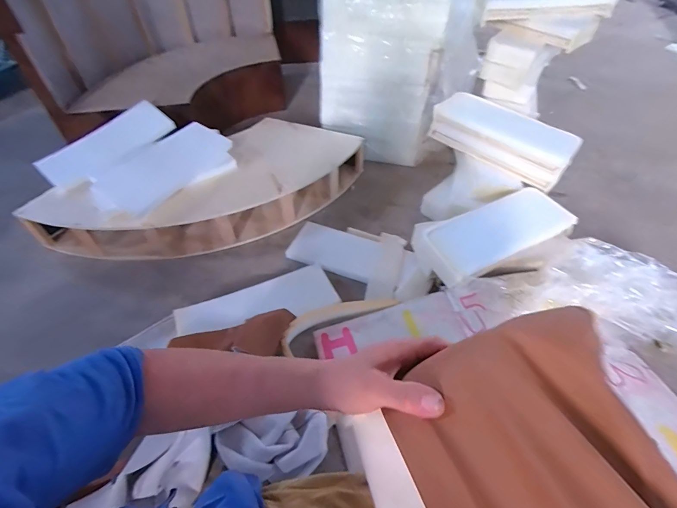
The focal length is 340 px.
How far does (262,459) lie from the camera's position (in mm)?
687

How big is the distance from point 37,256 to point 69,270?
0.117 metres

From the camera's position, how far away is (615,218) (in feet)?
4.131

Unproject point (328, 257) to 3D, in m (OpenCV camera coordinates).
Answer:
(-0.031, 0.012, 1.085)

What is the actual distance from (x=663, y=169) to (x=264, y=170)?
161.3 centimetres

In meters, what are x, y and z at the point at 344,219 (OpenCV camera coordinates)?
(0.022, -0.129, 1.289)

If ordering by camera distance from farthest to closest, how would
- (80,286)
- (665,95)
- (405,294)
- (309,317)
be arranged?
1. (665,95)
2. (80,286)
3. (405,294)
4. (309,317)

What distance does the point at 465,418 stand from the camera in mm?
250

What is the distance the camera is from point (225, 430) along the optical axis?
2.410 ft

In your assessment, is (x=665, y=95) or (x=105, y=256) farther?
(x=665, y=95)

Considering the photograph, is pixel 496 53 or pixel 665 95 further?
pixel 665 95

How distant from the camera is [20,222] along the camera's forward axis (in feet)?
3.566

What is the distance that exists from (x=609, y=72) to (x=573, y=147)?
1.598 meters

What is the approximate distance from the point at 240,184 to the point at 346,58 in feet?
1.874

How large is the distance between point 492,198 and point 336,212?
535mm

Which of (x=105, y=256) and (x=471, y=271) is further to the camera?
(x=105, y=256)

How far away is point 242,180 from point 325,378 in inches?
39.84

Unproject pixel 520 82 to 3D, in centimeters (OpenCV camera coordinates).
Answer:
(65.2, -61.3, 122.7)

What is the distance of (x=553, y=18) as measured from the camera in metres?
1.176

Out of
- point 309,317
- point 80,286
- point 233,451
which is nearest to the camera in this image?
point 233,451

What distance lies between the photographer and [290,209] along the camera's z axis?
3.961 feet

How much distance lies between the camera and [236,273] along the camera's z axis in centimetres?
108.2

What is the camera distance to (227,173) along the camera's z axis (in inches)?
46.73
